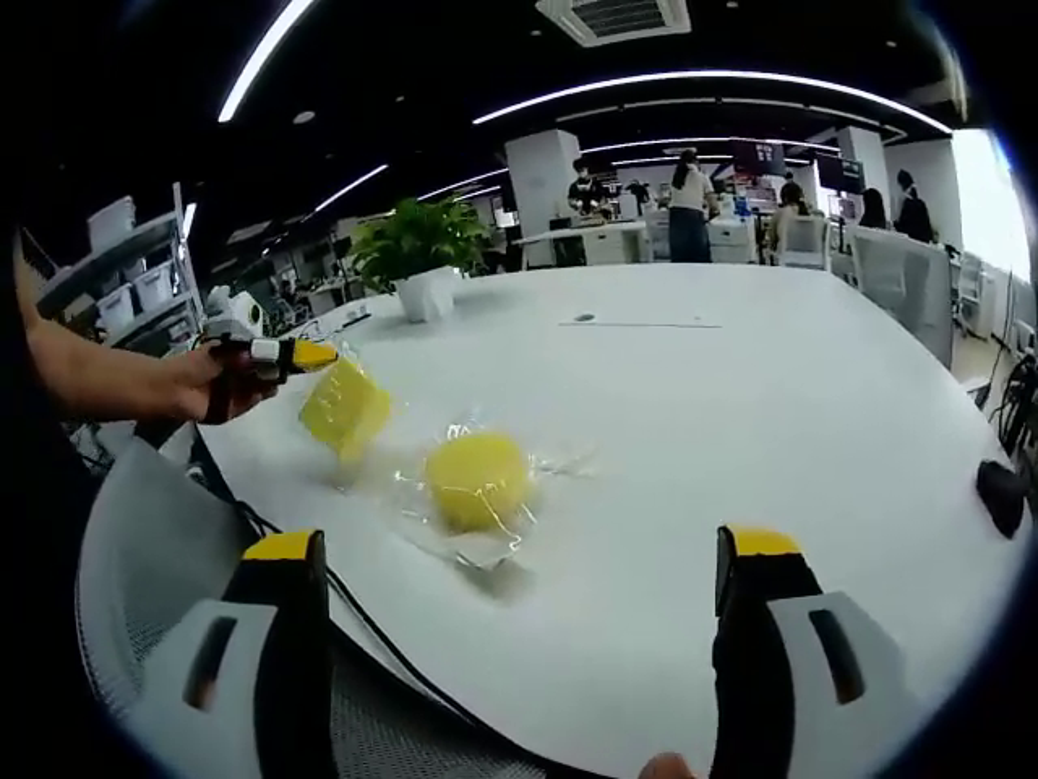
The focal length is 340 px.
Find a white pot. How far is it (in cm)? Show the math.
Position in the image: (427, 292)
Endpoints: (402, 305), (455, 288)
Span in pixels = sqrt((455 - 402)^2 + (305 - 288)^2) = 56 px
True span ≈ 14.8 cm
Depth = focal length * true span / span in pixels = 340 * 14.8 / 56 = 89.9 cm
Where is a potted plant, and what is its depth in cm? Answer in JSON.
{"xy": [406, 250], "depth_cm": 74.7}
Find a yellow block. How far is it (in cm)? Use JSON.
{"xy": [344, 413], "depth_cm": 31.7}
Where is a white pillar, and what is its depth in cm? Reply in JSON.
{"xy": [542, 158], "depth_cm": 477.4}
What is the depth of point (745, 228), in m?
2.274
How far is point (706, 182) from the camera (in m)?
2.103
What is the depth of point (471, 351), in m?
0.590
